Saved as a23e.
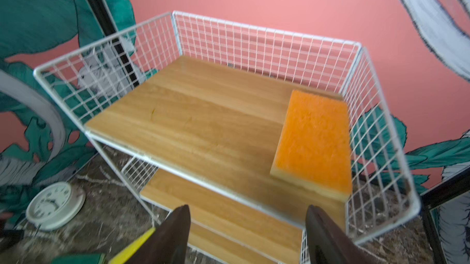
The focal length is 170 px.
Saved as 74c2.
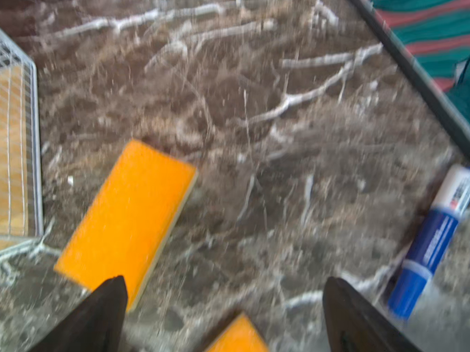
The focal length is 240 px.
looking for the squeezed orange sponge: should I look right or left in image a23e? right
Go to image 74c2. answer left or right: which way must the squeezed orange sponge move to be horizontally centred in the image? right
